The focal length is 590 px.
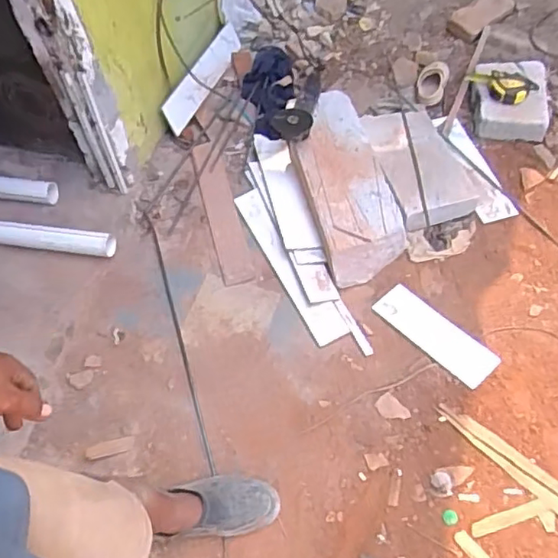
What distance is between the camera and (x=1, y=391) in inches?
22.60

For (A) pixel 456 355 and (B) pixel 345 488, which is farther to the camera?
(A) pixel 456 355

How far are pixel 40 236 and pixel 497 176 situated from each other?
1.21 m

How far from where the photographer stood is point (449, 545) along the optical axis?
111.5cm

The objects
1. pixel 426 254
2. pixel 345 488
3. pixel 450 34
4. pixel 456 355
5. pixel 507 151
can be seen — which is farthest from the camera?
pixel 450 34

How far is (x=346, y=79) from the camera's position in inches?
72.12

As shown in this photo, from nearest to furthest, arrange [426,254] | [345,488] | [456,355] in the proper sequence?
[345,488]
[456,355]
[426,254]

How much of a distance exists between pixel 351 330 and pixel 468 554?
0.51 meters

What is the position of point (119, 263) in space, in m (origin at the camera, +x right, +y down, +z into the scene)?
(-0.402, -0.040, 1.497)

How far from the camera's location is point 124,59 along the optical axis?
1456mm

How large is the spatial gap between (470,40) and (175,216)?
1076 mm

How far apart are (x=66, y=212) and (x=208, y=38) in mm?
683

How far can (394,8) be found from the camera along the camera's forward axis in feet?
6.38

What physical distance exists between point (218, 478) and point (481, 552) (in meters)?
0.52

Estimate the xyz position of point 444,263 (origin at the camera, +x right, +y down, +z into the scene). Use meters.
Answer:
(0.407, -0.039, 1.461)

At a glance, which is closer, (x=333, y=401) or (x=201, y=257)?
(x=333, y=401)

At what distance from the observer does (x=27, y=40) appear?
1.28 m

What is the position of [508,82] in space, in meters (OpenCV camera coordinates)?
(0.630, -0.540, 1.628)

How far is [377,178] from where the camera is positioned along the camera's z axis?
151.4 cm

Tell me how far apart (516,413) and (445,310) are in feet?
0.91

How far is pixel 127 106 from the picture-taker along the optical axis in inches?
59.22

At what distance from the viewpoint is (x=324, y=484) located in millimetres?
1199
